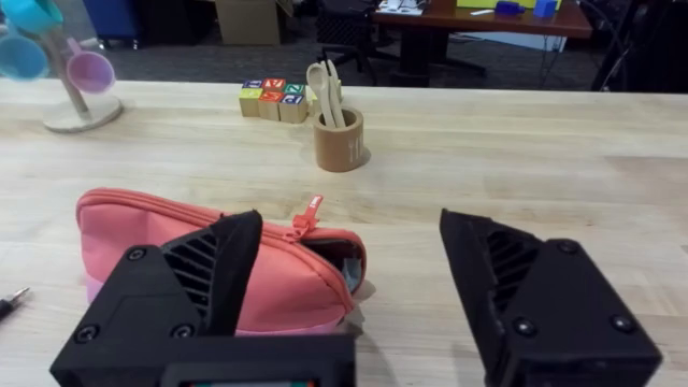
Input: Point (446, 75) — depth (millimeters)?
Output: 2628 millimeters
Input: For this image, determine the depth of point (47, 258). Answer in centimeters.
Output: 36.8 centimeters
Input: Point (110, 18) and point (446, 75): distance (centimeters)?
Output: 254.3 centimeters
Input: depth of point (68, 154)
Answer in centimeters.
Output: 49.9 centimeters
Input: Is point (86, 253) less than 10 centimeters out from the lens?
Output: nope
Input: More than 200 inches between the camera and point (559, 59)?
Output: nope
